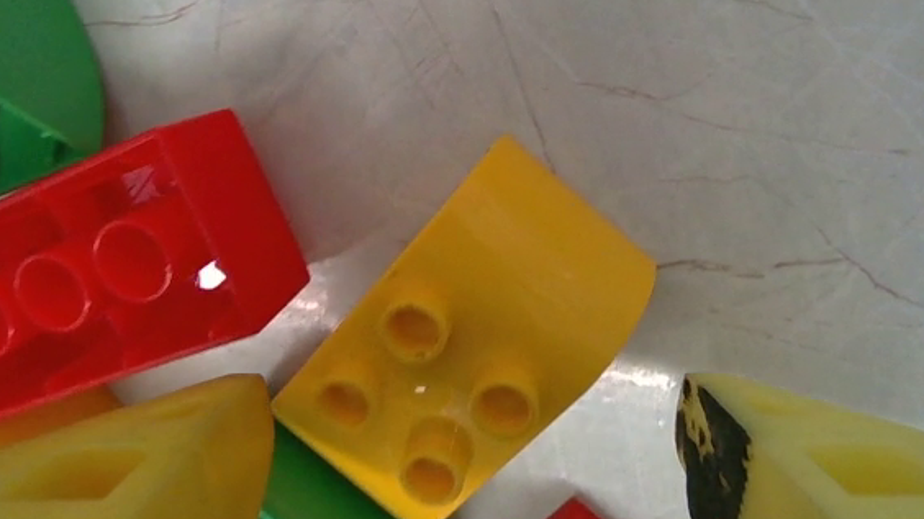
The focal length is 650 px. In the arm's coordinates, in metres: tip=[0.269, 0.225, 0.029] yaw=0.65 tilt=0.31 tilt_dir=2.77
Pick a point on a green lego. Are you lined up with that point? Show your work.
Green lego: at (23, 82)
Going straight down, the gripper lands at: (472, 408)
Gap right in the picture ~ -0.067 m
Gap up in the picture ~ 0.047 m
Picture right, in the arm's axes = (cos(yaw), sin(yaw)) = (cos(0.65), sin(0.65)) = (0.796, 0.605)
Picture up, in the arm's axes = (-sin(yaw), cos(yaw)) = (-0.605, 0.796)
Move = gap right * picture right + gap up * picture up = -0.067 * (0.796, 0.605) + 0.047 * (-0.605, 0.796) = (-0.082, -0.003) m
Target = tip + move = (0.269, 0.225) + (-0.082, -0.003) = (0.187, 0.222) m
Length of the move = sqrt((-0.082)**2 + (-0.003)**2) = 0.082 m
Lined up (within 0.02 m)? 0.082 >= 0.02, so no
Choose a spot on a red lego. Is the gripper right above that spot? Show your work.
Red lego: at (151, 254)
Going straight down, the gripper lands at: (472, 408)
Gap right in the picture ~ -0.047 m
Gap up in the picture ~ 0.022 m
Picture right, in the arm's axes = (cos(yaw), sin(yaw)) = (cos(0.65), sin(0.65)) = (0.796, 0.605)
Picture up, in the arm's axes = (-sin(yaw), cos(yaw)) = (-0.605, 0.796)
Move = gap right * picture right + gap up * picture up = -0.047 * (0.796, 0.605) + 0.022 * (-0.605, 0.796) = (-0.051, -0.011) m
Target = tip + move = (0.269, 0.225) + (-0.051, -0.011) = (0.218, 0.214) m
Length of the move = sqrt((-0.051)**2 + (-0.011)**2) = 0.052 m
Lined up (within 0.02 m)? 0.052 >= 0.02, so no
